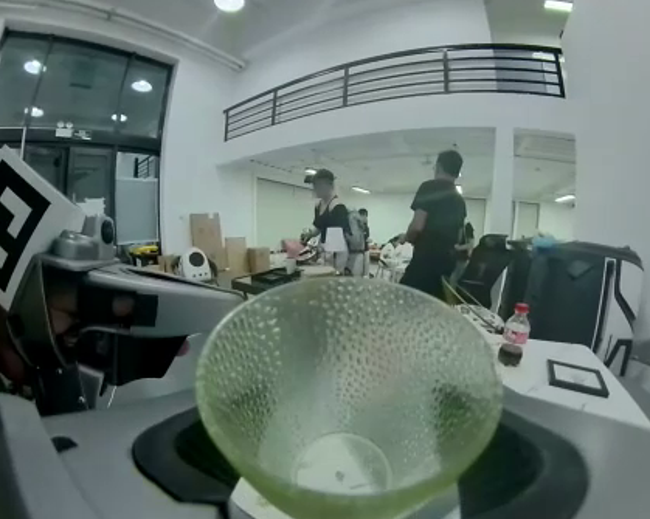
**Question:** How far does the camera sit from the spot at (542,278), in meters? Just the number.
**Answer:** 1.040

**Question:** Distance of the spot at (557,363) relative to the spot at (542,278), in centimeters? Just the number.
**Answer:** 94.3

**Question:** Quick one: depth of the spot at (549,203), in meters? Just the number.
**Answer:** 4.621

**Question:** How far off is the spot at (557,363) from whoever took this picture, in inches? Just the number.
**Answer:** 15.7

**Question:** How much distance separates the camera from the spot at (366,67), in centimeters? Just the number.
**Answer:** 309.0

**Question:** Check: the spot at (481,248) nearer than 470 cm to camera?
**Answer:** yes

